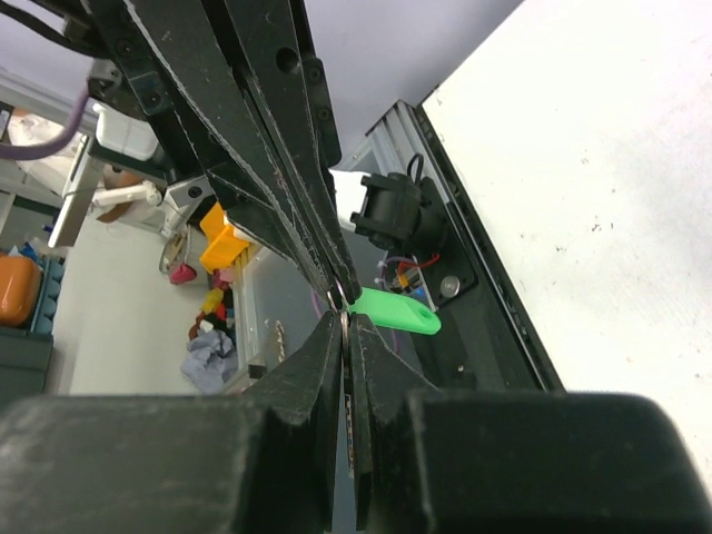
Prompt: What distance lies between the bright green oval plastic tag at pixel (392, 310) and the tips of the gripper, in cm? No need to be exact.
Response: About 2 centimeters straight-line.

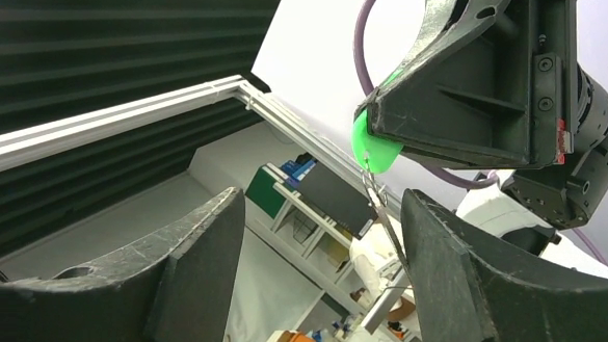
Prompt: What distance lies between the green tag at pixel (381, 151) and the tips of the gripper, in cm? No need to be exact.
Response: About 3 centimeters straight-line.

